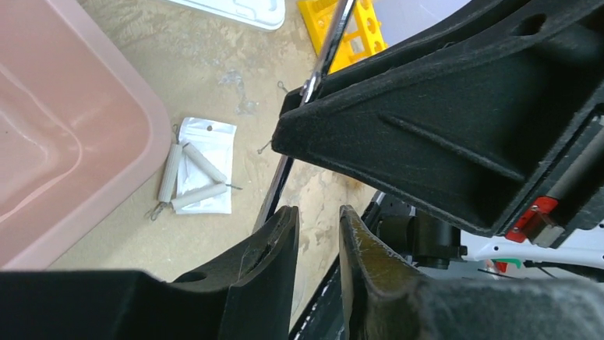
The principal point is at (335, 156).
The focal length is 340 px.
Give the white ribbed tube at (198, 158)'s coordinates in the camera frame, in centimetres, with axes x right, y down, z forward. [-13.8, 0.3, 33.6]
